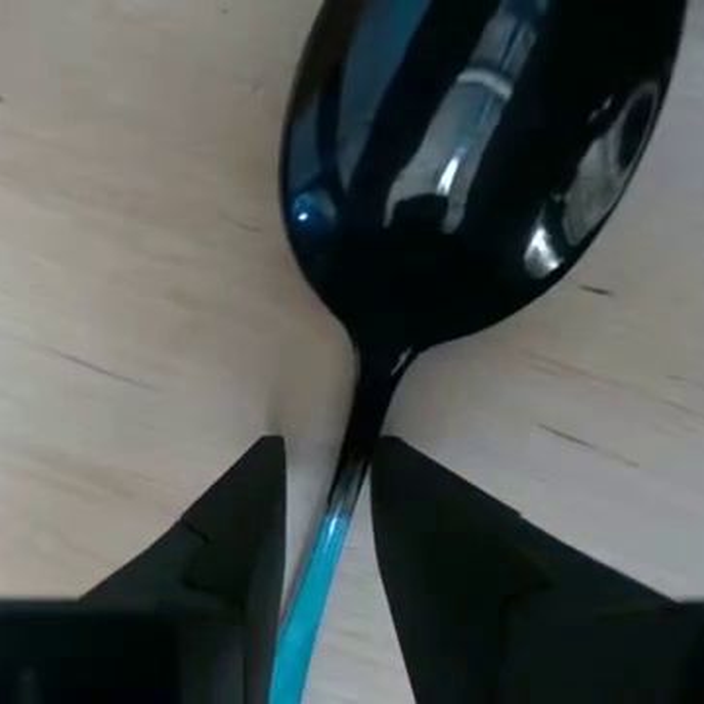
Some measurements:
the spoon at pixel (476, 157) left or right of hand	Right
Own-frame vertical TCP shift toward the spoon at pixel (476, 157)	Up
